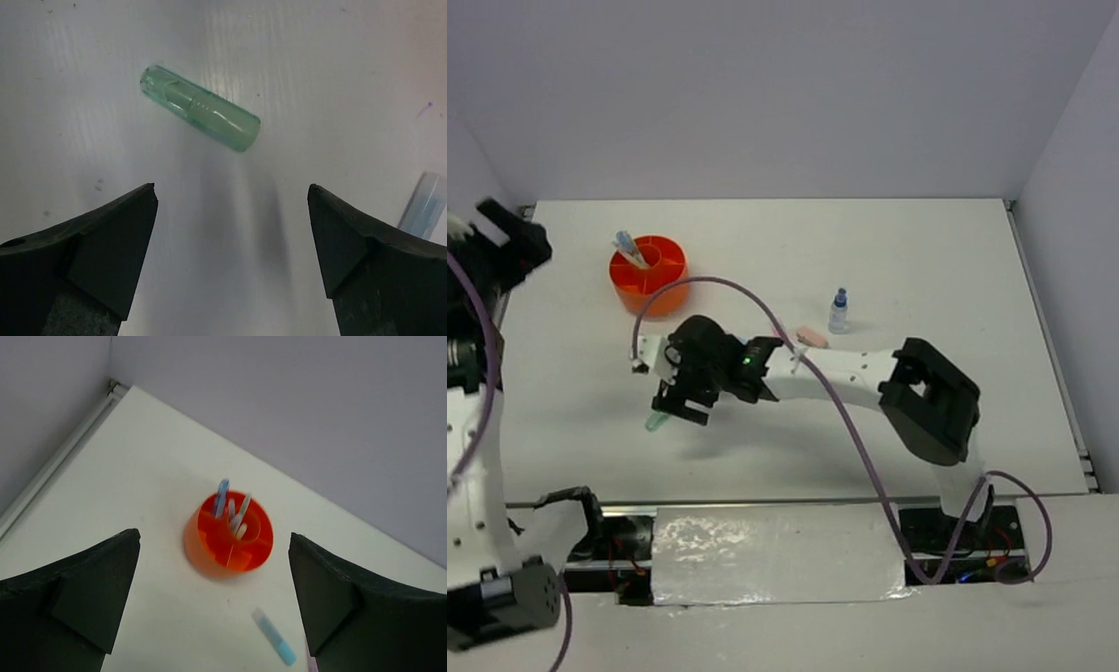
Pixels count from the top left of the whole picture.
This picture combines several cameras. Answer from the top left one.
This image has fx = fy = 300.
The light blue marker at pixel (426, 204) is located 167 millimeters from the end effector's fingertips.
